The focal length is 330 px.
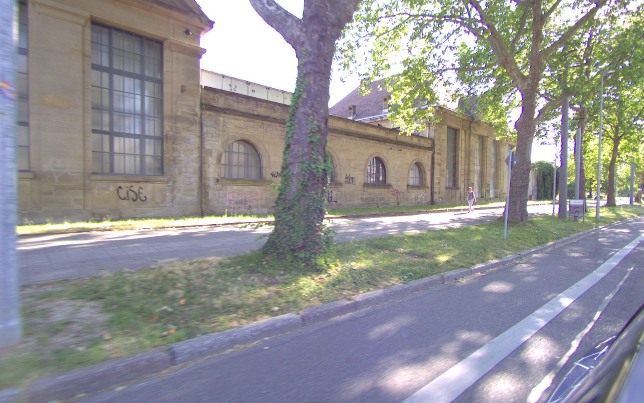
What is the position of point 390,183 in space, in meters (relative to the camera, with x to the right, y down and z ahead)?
(5.14, -0.93, 23.46)

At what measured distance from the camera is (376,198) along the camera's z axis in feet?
74.1

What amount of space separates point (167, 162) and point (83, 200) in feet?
10.2

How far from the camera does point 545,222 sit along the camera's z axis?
15.7 metres

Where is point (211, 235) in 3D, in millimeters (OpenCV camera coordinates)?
(-2862, 982, 8937)

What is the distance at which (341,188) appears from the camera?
2028cm

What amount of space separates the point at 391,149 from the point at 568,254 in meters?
15.2

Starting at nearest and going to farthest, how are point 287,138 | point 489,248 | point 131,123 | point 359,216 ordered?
point 287,138
point 489,248
point 131,123
point 359,216

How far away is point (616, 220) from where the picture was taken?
19.4 meters

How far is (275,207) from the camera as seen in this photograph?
6.19 meters

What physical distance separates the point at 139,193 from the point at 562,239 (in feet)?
51.3

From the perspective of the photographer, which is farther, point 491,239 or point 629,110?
point 629,110

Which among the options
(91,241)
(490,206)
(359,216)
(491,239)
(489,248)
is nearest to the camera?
(91,241)

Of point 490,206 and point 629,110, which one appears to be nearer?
point 490,206

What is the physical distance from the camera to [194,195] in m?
14.0

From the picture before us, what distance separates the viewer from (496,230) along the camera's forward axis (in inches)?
473

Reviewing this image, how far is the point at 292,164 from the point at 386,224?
26.9 feet

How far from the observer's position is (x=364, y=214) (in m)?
16.4

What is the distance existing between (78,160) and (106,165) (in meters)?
1.07

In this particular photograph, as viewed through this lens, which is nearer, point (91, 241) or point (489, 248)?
point (91, 241)

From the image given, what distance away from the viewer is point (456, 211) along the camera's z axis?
21400 millimetres

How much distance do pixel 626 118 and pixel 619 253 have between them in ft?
92.6

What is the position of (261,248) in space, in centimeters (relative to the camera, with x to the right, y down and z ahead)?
(-104, 90, 617)
